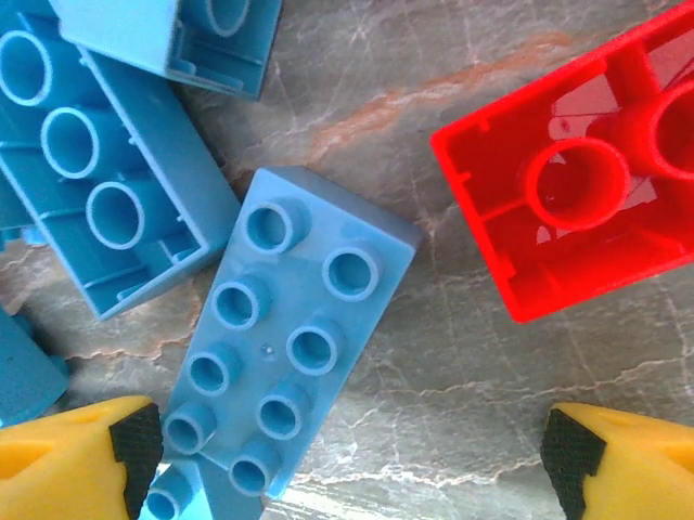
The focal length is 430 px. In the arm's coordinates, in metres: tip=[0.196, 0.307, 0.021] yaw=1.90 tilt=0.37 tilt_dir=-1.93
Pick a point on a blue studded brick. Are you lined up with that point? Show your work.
Blue studded brick: at (287, 335)
Where the gripper would land: (362, 397)
Gap right in the image ≈ -0.009 m
Gap up in the image ≈ 0.022 m
Image right, in the arm's axes = (cos(yaw), sin(yaw)) = (cos(1.90), sin(1.90)) = (-0.323, 0.946)
Image up, in the arm's axes = (-sin(yaw), cos(yaw)) = (-0.946, -0.323)
Move = gap right · image right + gap up · image up = -0.009 · (-0.323, 0.946) + 0.022 · (-0.946, -0.323) = (-0.018, -0.016) m
Goal = tip + move = (0.196, 0.307) + (-0.018, -0.016) = (0.178, 0.291) m
Length of the move = √((-0.018)² + (-0.016)²) = 0.024 m
Lined up (within 0.02 m)? 0.024 ≥ 0.02, so no
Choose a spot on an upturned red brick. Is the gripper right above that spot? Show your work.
Upturned red brick: at (585, 184)
Where the gripper would land: (362, 397)
Gap right in the image ≈ 0.043 m
Gap up in the image ≈ 0.051 m
Image right, in the arm's axes = (cos(yaw), sin(yaw)) = (cos(1.90), sin(1.90)) = (-0.323, 0.946)
Image up, in the arm's axes = (-sin(yaw), cos(yaw)) = (-0.946, -0.323)
Move = gap right · image right + gap up · image up = 0.043 · (-0.323, 0.946) + 0.051 · (-0.946, -0.323) = (-0.062, 0.024) m
Goal = tip + move = (0.196, 0.307) + (-0.062, 0.024) = (0.134, 0.331) m
Length of the move = √((-0.062)² + 0.024²) = 0.066 m
Lined up (within 0.02 m)? 0.066 ≥ 0.02, so no
